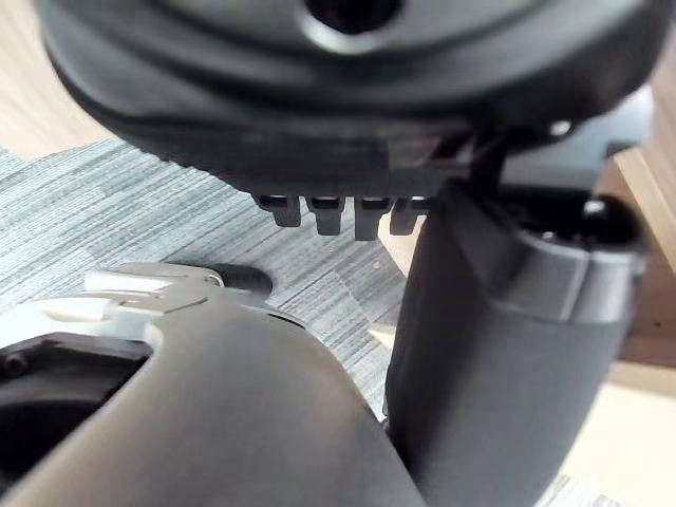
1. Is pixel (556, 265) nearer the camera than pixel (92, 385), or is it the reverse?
pixel (556, 265)
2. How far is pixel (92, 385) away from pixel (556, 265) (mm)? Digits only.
150
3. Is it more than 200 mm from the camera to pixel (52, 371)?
No.
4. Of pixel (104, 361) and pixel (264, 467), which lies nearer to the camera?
pixel (264, 467)
